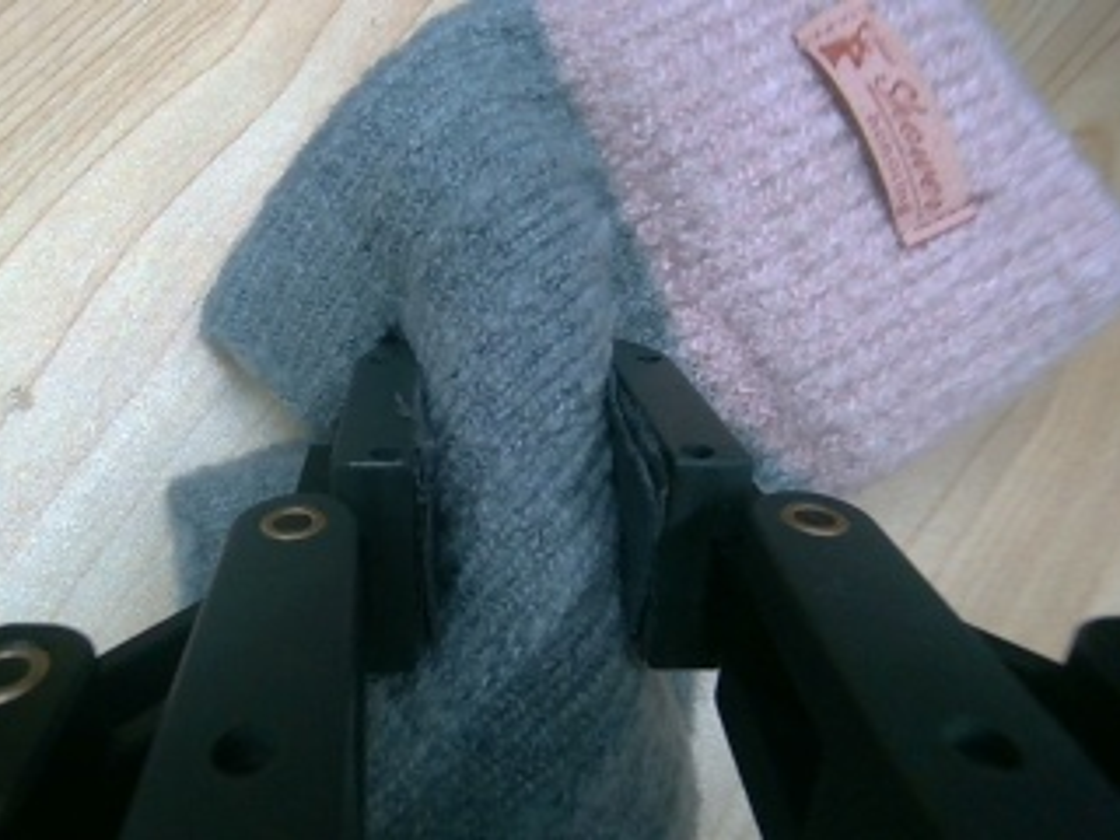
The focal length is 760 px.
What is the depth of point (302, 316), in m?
0.104
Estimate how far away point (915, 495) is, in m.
0.123
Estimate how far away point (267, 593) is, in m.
0.064
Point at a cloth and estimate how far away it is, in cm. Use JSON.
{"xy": [582, 183], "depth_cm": 9.4}
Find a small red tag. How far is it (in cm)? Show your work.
Position in the image: (859, 50)
Edges: (861, 134), (933, 97)
Apparent span = √((933 - 861)² + (134 - 97)²) = 81 px
Real span ≈ 1.1 cm
Distance from the camera = focal length × real span / apparent span = 760 × 1.1 / 81 = 10.3 cm
